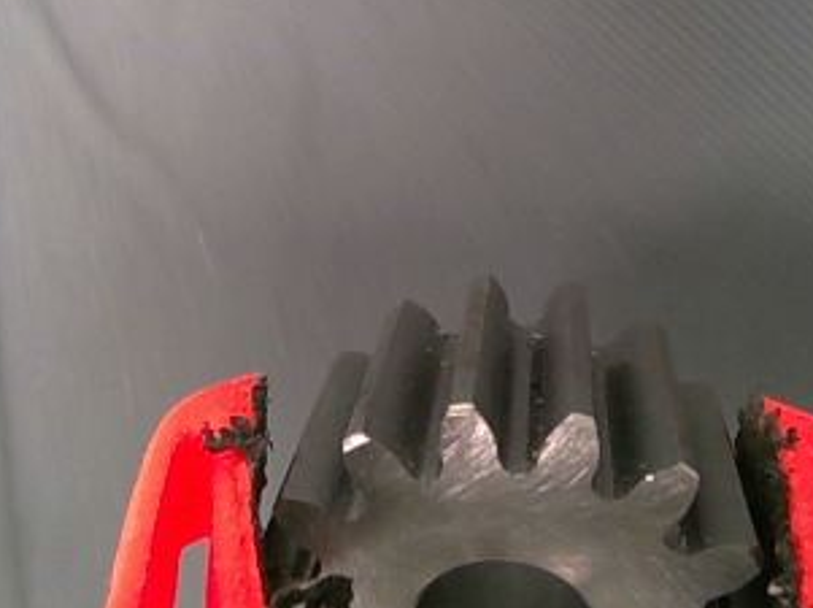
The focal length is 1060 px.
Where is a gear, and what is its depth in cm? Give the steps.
Location: (511, 536)
Endpoints: (271, 543), (754, 543)
Size in the image = 754 - 271 = 483 px
True size: about 3.6 cm
Distance from the camera = focal length * true size / size in the image = 1060 * 3.6 / 483 = 7.9 cm
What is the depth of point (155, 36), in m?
0.131
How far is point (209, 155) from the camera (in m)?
0.136
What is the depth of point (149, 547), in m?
0.073
